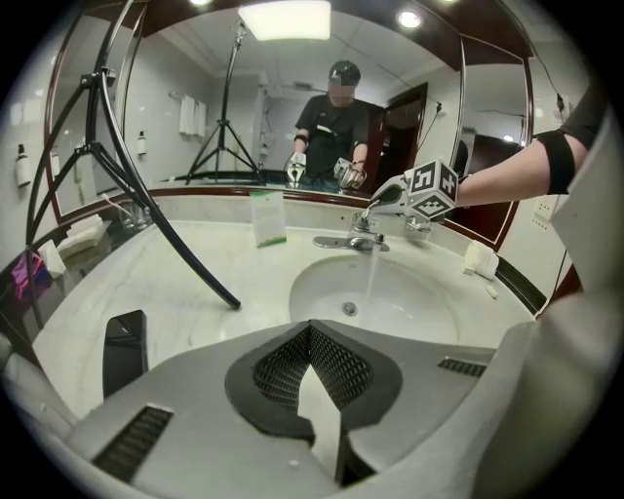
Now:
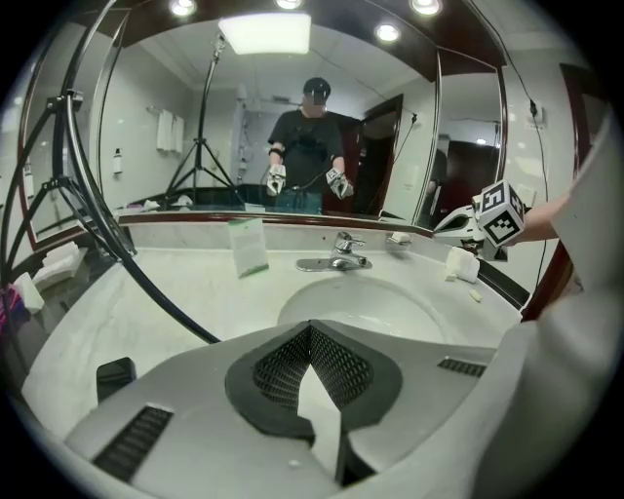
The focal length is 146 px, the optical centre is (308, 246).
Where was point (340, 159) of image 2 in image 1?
[363, 146]
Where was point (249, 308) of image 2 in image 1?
[265, 274]
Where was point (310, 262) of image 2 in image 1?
[327, 240]
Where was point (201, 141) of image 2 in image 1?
[224, 123]
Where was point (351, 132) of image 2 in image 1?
[375, 119]
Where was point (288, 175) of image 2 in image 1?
[308, 164]
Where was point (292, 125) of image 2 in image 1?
[318, 111]
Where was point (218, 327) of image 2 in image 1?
[235, 290]
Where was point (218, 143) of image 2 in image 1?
[240, 129]
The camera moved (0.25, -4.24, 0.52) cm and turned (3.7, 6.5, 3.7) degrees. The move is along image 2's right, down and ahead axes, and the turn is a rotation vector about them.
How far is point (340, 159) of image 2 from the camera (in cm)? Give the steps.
Match in image 1: (363, 146)
Lens distortion: too large to triangulate
Depth by eye ≈ 95.1 cm
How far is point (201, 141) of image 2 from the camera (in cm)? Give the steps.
Match in image 1: (224, 123)
Lens distortion: too large to triangulate
Depth by eye ≈ 50.4 cm
